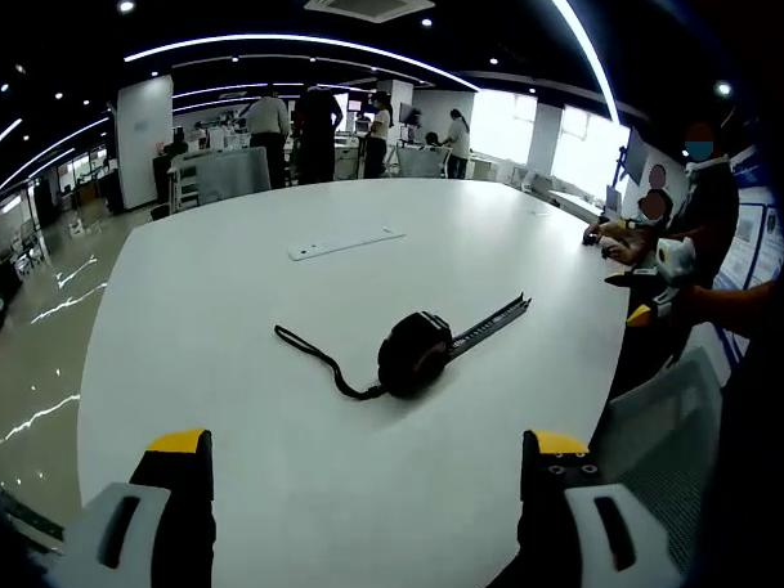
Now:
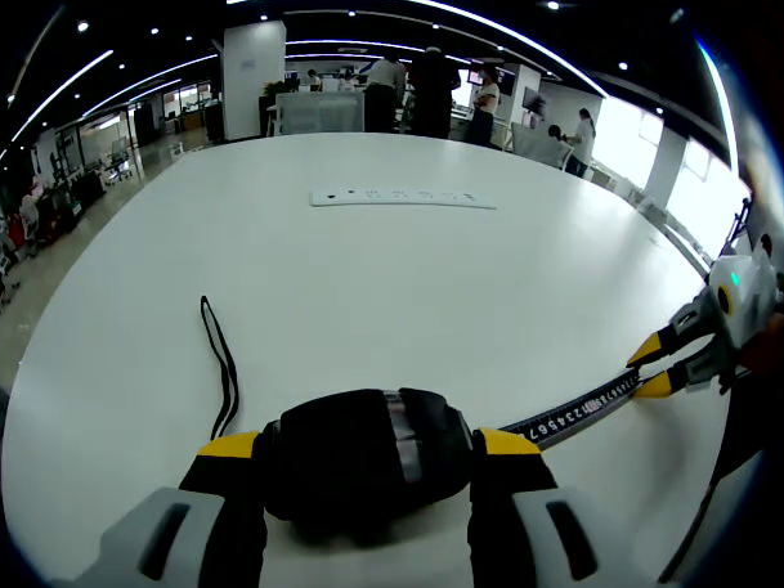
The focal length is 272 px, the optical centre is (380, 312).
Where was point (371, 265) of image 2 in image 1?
[359, 289]
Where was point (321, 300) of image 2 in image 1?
[345, 312]
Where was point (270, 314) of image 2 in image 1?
[324, 326]
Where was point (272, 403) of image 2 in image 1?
[355, 361]
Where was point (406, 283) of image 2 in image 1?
[382, 293]
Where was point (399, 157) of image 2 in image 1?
[324, 208]
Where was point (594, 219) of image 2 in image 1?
[477, 217]
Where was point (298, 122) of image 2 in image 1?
[206, 182]
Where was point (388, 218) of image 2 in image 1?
[349, 259]
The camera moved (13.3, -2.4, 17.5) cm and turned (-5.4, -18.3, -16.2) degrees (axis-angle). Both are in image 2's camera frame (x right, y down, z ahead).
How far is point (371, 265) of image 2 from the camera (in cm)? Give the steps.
Same point in image 1: (359, 289)
Lens distortion: small
With the camera's turn undone = (359, 289) rotated by (5.4, 18.3, 16.2) degrees = (458, 269)
Shift in x = 458 - 371 = 87 px
Pixels from centre = 458 - 380 = 78 px
Depth = (focal length * move right - pixels from centre * move ahead) / shift = (272 * 13.3 - 78 * 17.5) / 87 = (3617.6 - 1365) / 87 = 2252.6 / 87 = 25.9 cm
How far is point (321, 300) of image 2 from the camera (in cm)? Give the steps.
Same point in image 1: (345, 312)
Lens distortion: small
With the camera's turn undone = (345, 312) rotated by (5.4, 18.3, 16.2) degrees = (437, 289)
Shift in x = 437 - 321 = 116 px
Pixels from centre = 437 - 380 = 57 px
Depth = (focal length * move right - pixels from centre * move ahead) / shift = (272 * 13.3 - 57 * 17.5) / 116 = (3617.6 - 997.5) / 116 = 2620.1 / 116 = 22.6 cm
